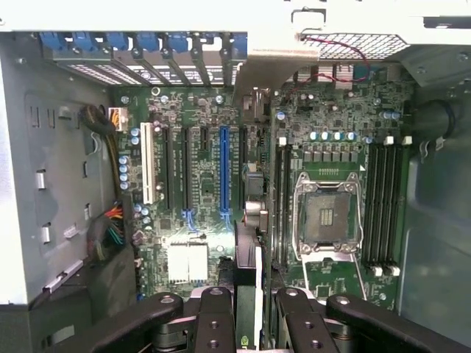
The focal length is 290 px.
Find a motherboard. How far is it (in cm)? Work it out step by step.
Pixel: (193, 159)
Edge pixels: (120, 175), (404, 190)
Size in the image = sqrt((404 - 120)**2 + (190 - 175)**2) = 284 px
True size ~ 31.7 cm
Depth = focal length * true size / size in the image = 290 * 31.7 / 284 = 32.4 cm
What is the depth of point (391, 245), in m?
0.33
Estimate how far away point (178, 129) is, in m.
0.31
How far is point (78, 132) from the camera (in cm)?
24.8
